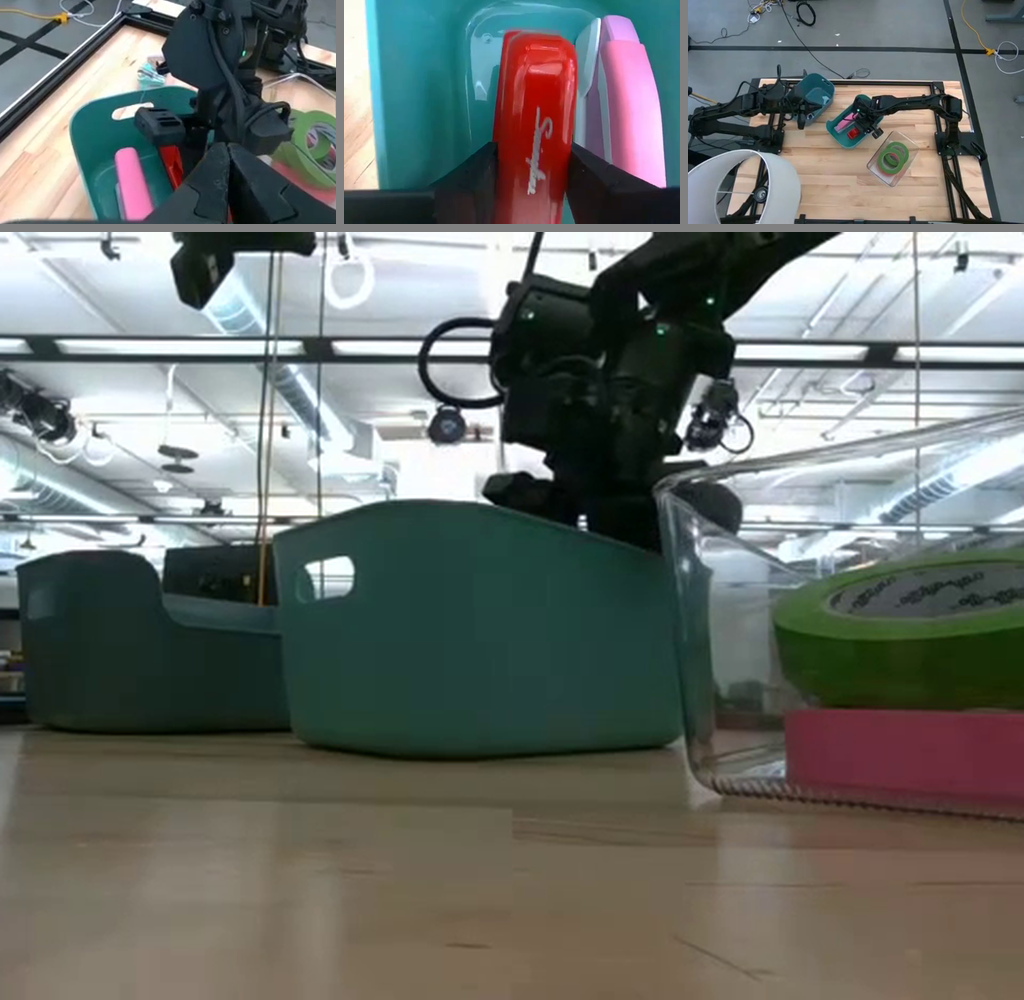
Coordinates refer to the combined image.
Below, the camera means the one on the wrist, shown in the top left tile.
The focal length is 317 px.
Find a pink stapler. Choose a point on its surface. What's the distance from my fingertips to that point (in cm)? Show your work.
Where the fingertips would meet: pixel (229, 160), depth: about 11.0 cm
Pink stapler: pixel (129, 185), depth: about 36.9 cm
Ahead = object depth - fingertip depth = 36.9 - 11.0 = 25.9 cm
Right of the fingertips: about -9.3 cm
Down from the fingertips: about 7.5 cm
Distance = sqrt(ahead^2 + right^2 + down^2) = sqrt(25.9^2 + (-9.3)^2 + 7.5^2) = 28.5 cm
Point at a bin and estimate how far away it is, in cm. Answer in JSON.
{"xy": [97, 151], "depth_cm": 43.7}
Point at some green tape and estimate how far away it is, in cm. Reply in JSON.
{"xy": [322, 143], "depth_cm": 51.2}
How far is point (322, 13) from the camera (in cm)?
322.1
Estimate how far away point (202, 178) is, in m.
0.08
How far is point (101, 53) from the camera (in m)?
0.68
